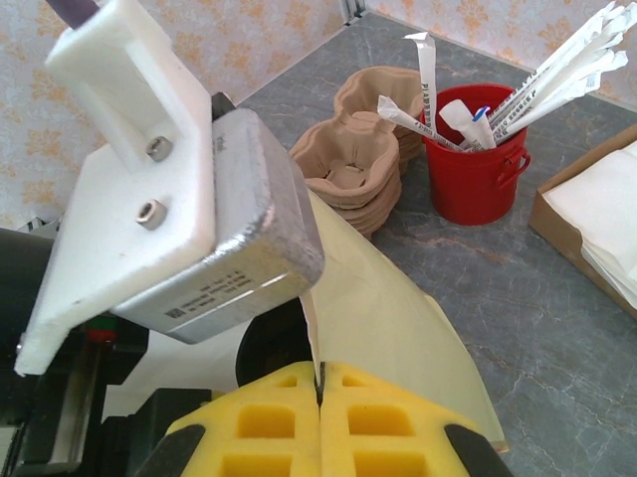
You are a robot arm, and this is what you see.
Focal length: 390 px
proximity winner the surface at (613, 202) vs the surface at (273, 193)	The surface at (273, 193).
the surface at (507, 34)/the surface at (570, 338) closer to camera	The surface at (570, 338).
the surface at (281, 55) depth value	30.5 inches.
the surface at (507, 34) to the surface at (570, 338) straight line	17.0 inches.
the surface at (145, 79) depth	3.3 inches.
camera range to the surface at (190, 340)	3.5 inches.
